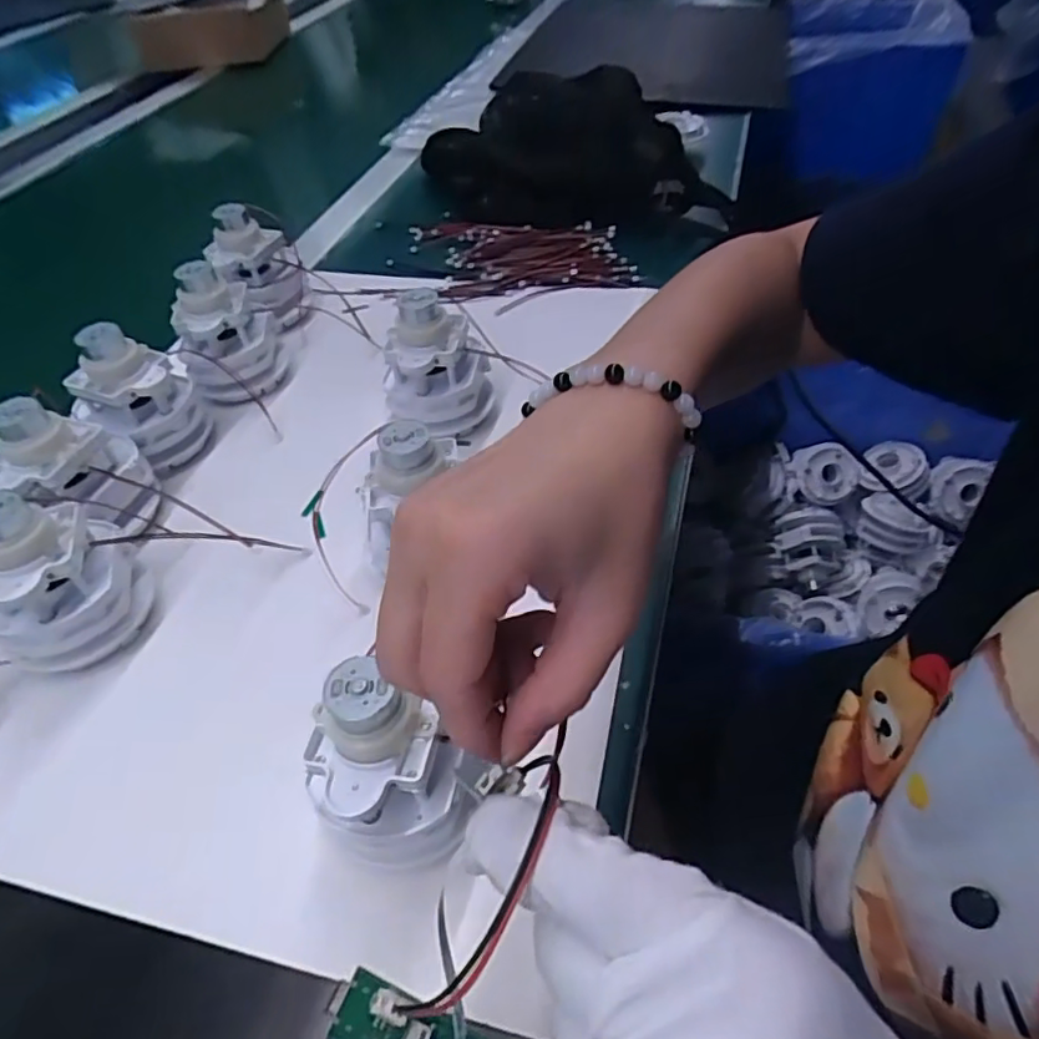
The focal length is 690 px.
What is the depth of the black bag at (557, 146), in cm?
63.2
